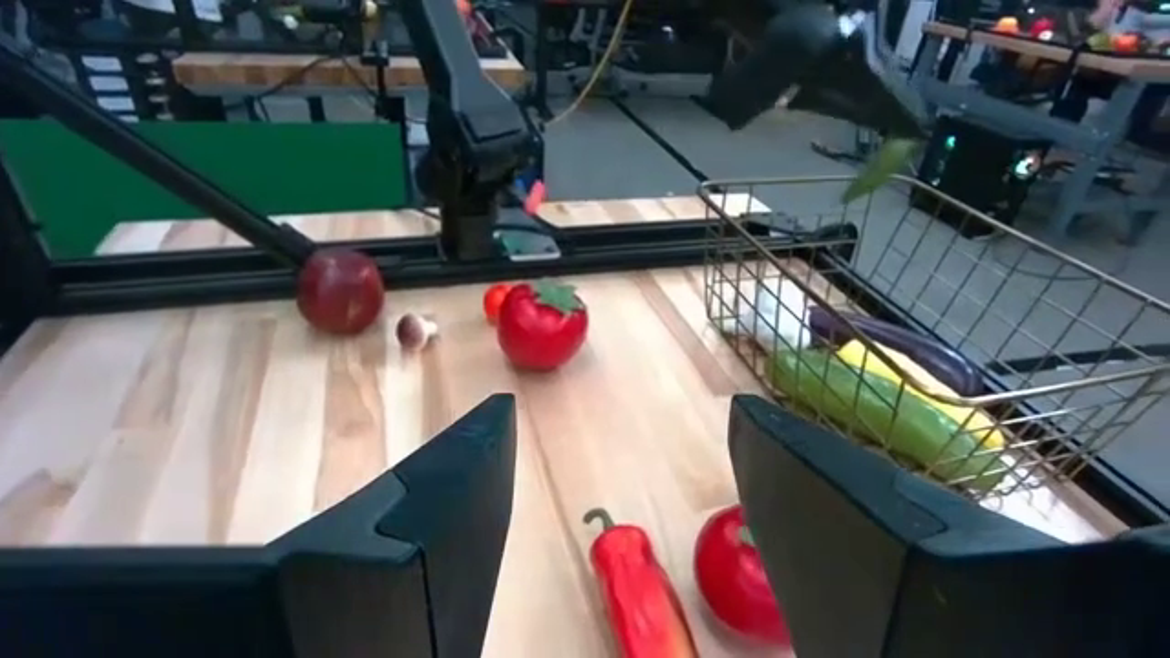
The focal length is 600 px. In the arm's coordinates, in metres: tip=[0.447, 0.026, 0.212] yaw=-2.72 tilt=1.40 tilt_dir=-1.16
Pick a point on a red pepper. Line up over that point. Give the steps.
Red pepper: at (633, 580)
Spot straight below the gripper: below the picture
Offset right in the picture ≈ 0.023 m
Offset up in the picture ≈ 0.099 m
Picture right, in the arm's axes = (cos(yaw), sin(yaw)) = (cos(-2.72), sin(-2.72)) = (-0.912, -0.409)
Picture up, in the arm's axes = (-sin(yaw), cos(yaw)) = (0.409, -0.912)
Move = offset right * picture right + offset up * picture up = 0.023 * (-0.912, -0.409) + 0.099 * (0.409, -0.912) = (0.020, -0.100) m
Goal = tip + move = (0.447, 0.026) + (0.020, -0.100) = (0.467, -0.074) m
Distance to move = sqrt(0.020^2 + (-0.100)^2) = 0.102 m
Lined up already (within 0.02 m)? 0.102 >= 0.02, so no
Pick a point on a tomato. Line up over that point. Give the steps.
Tomato: at (542, 324)
Spot straight below the gripper: below the picture
Offset right in the picture ≈ -0.034 m
Offset up in the picture ≈ 0.291 m
Picture right, in the arm's axes = (cos(yaw), sin(yaw)) = (cos(-2.72), sin(-2.72)) = (-0.912, -0.409)
Picture up, in the arm's axes = (-sin(yaw), cos(yaw)) = (0.409, -0.912)
Move = offset right * picture right + offset up * picture up = -0.034 * (-0.912, -0.409) + 0.291 * (0.409, -0.912) = (0.150, -0.251) m
Goal = tip + move = (0.447, 0.026) + (0.150, -0.251) = (0.597, -0.225) m
Distance to move = sqrt(0.150^2 + (-0.251)^2) = 0.292 m
Lined up already (within 0.02 m)? 0.292 >= 0.02, so no
